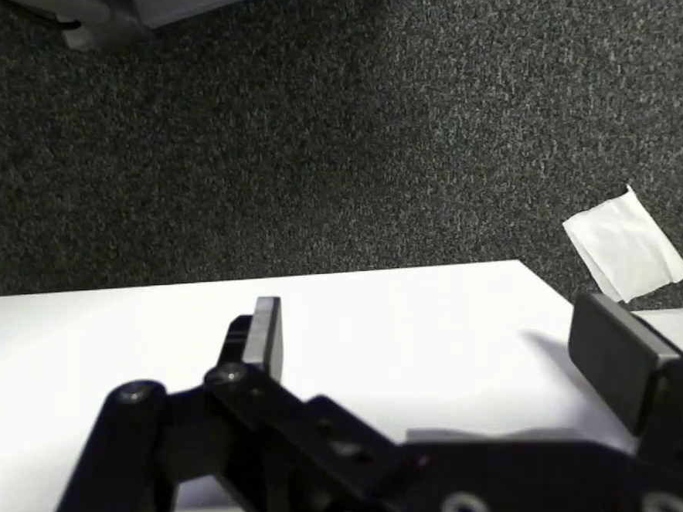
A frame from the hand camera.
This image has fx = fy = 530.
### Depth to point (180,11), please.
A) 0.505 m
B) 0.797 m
B)

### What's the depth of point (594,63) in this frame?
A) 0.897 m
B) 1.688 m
A)

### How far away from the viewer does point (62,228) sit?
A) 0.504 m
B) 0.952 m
B)

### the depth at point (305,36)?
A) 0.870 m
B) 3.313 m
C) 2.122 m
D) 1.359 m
A)

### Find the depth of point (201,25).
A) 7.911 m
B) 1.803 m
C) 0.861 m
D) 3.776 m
C)

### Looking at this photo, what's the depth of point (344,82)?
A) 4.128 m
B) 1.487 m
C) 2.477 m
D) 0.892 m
D)

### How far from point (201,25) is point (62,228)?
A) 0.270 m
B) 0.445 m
B)

